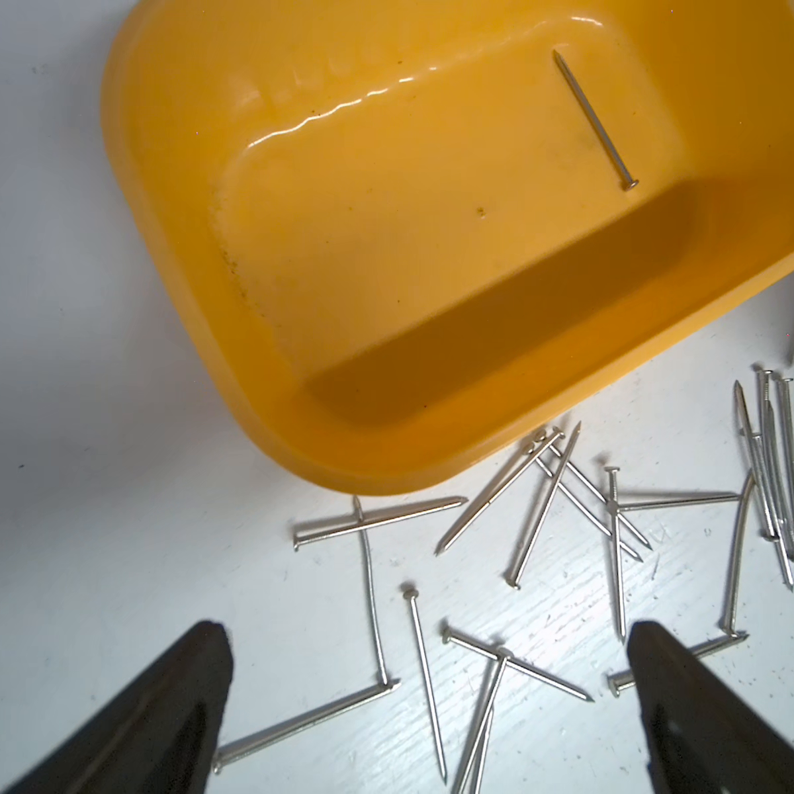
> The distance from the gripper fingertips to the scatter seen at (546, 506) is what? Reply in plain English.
Straight-line range from the fingertips to the scatter seen at (546, 506): 11.4 centimeters.
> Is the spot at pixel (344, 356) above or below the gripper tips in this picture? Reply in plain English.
In the picture, the spot at pixel (344, 356) is above the gripper tips.
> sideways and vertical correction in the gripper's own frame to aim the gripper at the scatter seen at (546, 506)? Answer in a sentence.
The in-plane displacement from the gripper axis to the scatter seen at (546, 506) amounts to 5.0 centimeters right and 4.5 centimeters down.
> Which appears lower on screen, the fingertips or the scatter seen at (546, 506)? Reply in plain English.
In the image, the fingertips appear lower than the scatter seen at (546, 506).
